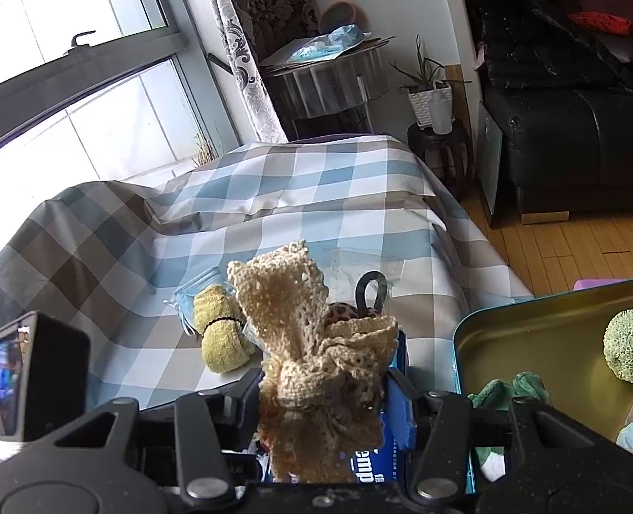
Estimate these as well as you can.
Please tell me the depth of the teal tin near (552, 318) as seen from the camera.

around 12.3 inches

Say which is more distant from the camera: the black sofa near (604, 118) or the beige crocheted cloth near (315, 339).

the black sofa

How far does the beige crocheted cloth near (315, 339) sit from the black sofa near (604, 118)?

around 41.5 inches

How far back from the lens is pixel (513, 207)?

around 42.9 inches

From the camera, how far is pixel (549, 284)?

around 33.1 inches

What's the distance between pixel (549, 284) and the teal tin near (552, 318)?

around 25.1 inches

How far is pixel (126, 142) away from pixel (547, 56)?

around 63.4 inches

